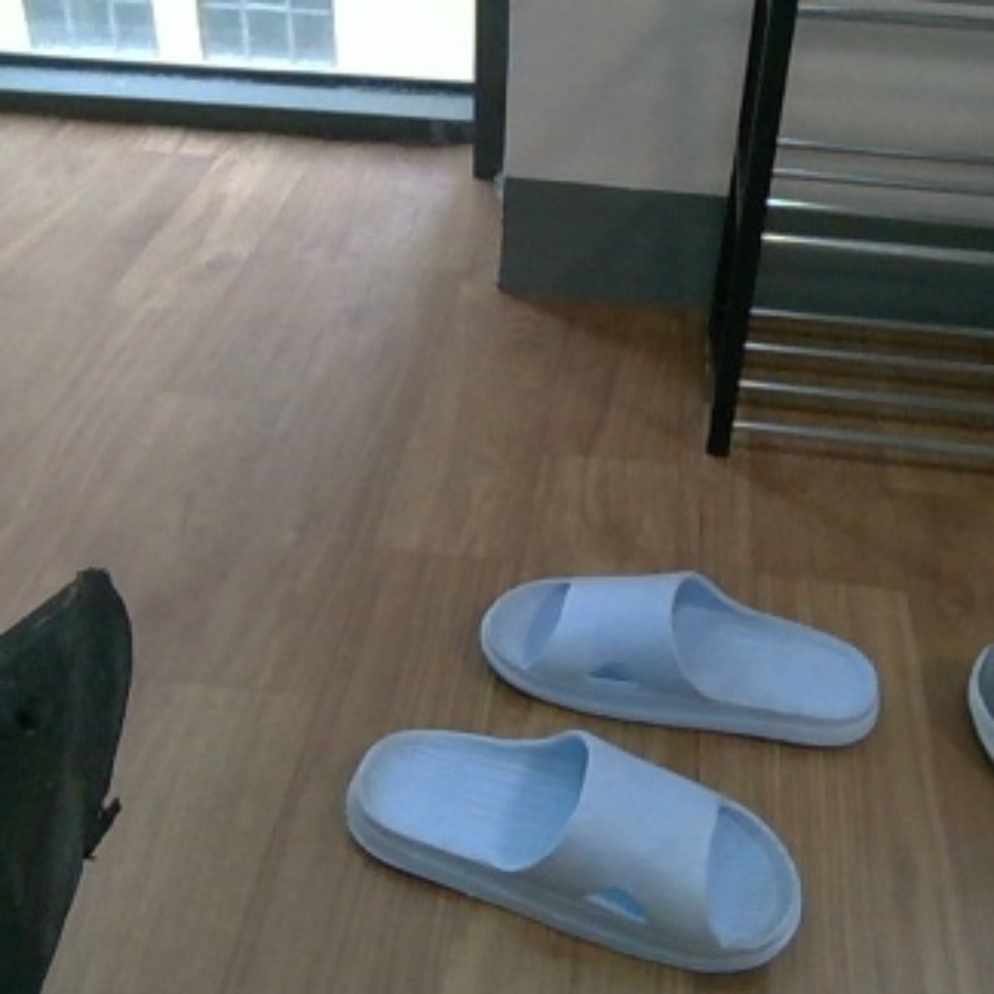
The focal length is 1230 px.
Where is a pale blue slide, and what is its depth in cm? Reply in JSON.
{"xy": [562, 829], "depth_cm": 59.3}
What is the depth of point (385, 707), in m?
0.704
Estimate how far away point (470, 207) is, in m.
1.222
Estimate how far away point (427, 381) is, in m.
0.968
